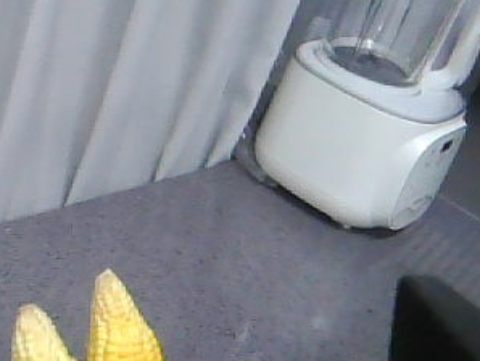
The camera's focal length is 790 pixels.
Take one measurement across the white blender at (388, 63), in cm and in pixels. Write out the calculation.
Real span ≈ 20.7 cm
Edges: (310, 28), (464, 97)
Span in the image = √((464 - 310)² + (97 - 28)²) = 169 px
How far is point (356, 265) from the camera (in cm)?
89.3
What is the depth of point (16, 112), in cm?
69.0
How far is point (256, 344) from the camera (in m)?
0.726
